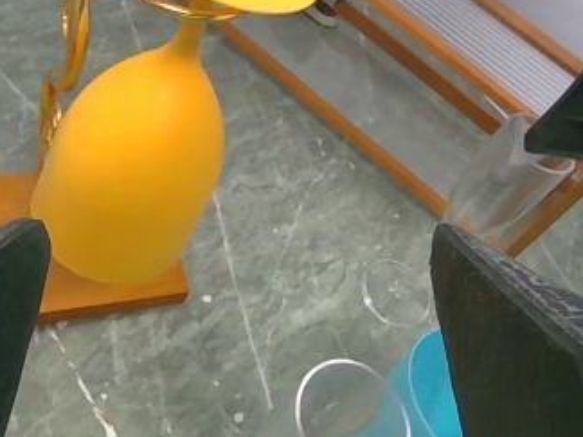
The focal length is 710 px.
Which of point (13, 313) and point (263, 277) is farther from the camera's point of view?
point (263, 277)

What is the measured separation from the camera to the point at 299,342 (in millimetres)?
567

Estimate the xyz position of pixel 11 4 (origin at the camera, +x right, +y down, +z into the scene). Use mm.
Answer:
(-273, -208, 658)

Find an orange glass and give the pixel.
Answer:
(134,166)

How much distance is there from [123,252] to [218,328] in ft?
0.78

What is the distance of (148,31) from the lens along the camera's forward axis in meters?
0.71

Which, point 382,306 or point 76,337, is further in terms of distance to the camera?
point 382,306

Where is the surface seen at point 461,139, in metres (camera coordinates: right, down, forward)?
(0.192, -0.091, 0.802)

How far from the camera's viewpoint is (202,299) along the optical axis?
556 millimetres

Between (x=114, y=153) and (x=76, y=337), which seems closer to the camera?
(x=114, y=153)

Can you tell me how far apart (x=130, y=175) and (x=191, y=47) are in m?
0.06

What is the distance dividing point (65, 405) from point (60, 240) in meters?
0.19

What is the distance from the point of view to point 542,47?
66.6 centimetres

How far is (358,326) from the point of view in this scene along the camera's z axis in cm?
59.8

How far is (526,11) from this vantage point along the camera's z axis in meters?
0.85

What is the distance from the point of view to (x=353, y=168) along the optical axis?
0.70m

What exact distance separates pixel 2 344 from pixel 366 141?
0.60 metres

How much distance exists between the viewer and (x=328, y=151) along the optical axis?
27.77 inches
